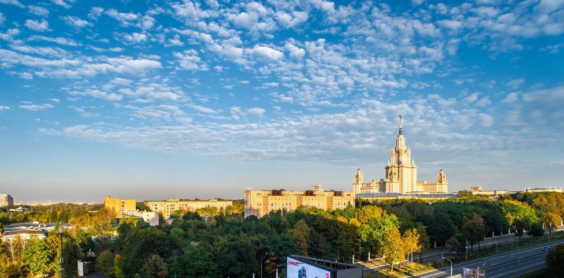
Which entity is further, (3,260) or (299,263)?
(3,260)

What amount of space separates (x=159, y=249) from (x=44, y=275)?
2677 centimetres

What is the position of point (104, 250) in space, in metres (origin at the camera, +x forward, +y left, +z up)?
(74.19, 34.53, -21.78)

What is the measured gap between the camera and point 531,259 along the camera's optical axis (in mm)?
74875

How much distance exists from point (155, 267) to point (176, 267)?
286 cm

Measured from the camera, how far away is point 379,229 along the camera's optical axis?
78625mm

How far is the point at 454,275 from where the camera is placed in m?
63.6

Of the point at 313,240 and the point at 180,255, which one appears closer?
the point at 180,255

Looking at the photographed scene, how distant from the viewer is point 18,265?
66.6 metres

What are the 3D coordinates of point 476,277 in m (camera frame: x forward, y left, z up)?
(53.78, -27.46, -19.58)

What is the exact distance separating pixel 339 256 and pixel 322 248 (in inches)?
186

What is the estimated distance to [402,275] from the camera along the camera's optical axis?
64.6 meters

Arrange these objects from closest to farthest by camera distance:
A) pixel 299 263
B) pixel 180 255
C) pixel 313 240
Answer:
1. pixel 299 263
2. pixel 180 255
3. pixel 313 240

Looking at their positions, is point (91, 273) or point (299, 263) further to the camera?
point (91, 273)

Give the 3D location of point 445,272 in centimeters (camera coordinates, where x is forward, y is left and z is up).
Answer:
(6631, -2834, -2314)

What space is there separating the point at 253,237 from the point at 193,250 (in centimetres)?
1096

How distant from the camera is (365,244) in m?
77.1

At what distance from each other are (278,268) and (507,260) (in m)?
46.0

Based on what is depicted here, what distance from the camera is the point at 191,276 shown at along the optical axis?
5544cm

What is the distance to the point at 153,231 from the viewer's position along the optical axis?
198 ft

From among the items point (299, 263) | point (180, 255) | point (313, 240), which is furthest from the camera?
point (313, 240)

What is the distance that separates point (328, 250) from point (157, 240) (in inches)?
1197

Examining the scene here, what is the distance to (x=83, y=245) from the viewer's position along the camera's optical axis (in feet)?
260
